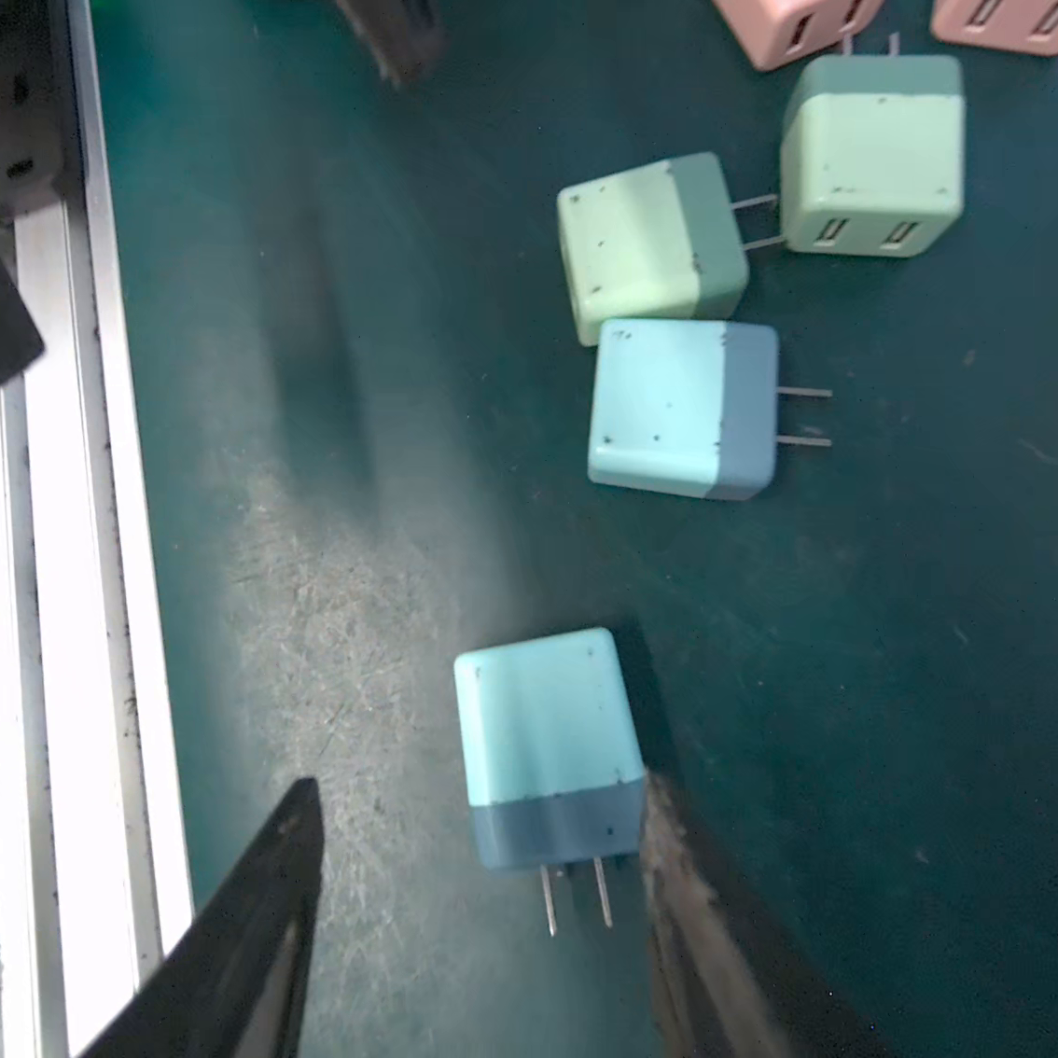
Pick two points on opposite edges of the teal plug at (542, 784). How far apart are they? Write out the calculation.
Actual size ~ 4.2 cm
Edge pixels: (467, 794), (645, 771)
Size in the image = sqrt((645 - 467)**2 + (794 - 771)**2) = 179 px
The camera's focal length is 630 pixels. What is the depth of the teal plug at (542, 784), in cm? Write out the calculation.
Depth = focal length * actual size / size in the image = 630 * 4.2 / 179 = 14.8 cm
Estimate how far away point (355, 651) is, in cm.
18.3
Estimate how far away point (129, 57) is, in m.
0.250
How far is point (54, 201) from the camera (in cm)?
23.6
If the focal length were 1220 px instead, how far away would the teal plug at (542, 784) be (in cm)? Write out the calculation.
Depth = focal length * actual size / size in the image = 1220 * 4.2 / 179 = 28.6 cm
